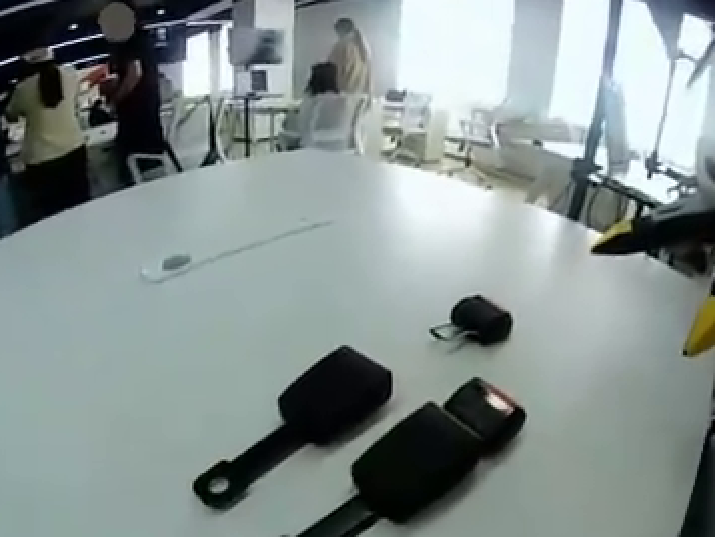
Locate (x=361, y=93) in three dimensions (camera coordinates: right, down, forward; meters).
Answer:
(0.039, -1.381, 3.112)

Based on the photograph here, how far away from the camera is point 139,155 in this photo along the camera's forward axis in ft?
6.382

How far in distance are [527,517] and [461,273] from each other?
32.7 centimetres

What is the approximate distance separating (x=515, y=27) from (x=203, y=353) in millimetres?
4105

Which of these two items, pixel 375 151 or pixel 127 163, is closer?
pixel 127 163

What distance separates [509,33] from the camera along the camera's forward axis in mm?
3351

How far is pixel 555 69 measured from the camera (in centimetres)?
321.4

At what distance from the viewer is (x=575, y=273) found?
54.7 cm

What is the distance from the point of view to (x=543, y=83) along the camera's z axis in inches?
131.08

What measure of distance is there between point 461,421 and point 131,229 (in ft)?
1.919

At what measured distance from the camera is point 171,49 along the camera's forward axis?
304.9cm

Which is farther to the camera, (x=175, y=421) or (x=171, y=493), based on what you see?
(x=175, y=421)

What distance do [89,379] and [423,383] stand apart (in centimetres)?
28.2

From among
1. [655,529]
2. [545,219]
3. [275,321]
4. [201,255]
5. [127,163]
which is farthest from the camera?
[127,163]

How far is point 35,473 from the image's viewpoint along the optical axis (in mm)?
205

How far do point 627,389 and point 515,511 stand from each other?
19.7cm

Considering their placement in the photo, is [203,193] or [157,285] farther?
[203,193]

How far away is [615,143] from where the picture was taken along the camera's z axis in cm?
95.6

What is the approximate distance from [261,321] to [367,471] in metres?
0.209

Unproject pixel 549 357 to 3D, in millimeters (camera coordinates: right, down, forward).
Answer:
(182, 76, 364)

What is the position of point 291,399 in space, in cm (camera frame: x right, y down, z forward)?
(-4.3, 8.5, 26.3)

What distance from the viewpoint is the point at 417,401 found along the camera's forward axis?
0.994 ft

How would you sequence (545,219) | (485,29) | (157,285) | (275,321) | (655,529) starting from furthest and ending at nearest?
(485,29), (545,219), (157,285), (275,321), (655,529)
